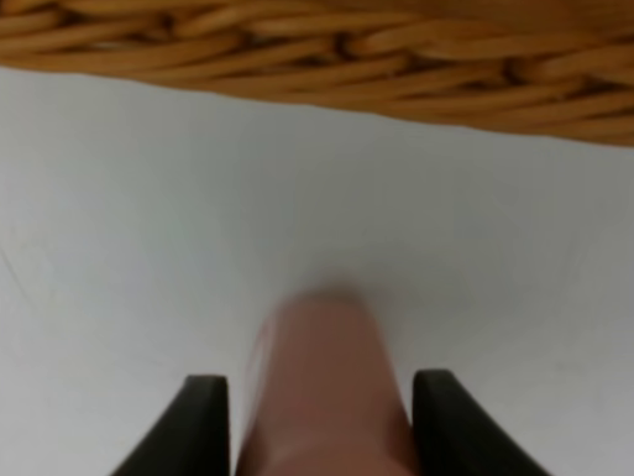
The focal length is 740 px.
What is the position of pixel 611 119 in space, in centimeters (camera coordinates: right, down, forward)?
(4.2, -1.7, 10.8)

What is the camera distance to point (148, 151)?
172 mm

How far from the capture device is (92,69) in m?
0.104

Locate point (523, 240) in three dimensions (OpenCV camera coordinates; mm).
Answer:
(49, 1, 178)

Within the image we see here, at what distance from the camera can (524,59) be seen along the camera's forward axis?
4.19 inches

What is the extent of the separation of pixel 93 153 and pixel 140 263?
0.028m

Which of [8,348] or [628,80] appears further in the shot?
[8,348]

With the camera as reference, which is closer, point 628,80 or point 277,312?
point 628,80

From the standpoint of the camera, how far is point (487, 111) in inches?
4.24

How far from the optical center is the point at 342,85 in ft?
0.349

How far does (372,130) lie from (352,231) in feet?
0.079

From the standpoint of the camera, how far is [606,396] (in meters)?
0.106

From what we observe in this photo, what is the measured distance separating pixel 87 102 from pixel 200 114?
26mm

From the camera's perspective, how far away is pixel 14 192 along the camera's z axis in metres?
0.172

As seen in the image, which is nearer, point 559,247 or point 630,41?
point 630,41

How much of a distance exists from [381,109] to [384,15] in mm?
13

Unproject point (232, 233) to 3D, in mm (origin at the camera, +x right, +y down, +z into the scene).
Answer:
(-20, -1, 175)

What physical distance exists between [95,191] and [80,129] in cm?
1.5

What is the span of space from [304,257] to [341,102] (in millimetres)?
74

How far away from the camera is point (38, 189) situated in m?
0.172

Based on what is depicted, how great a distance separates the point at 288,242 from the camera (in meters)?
0.176
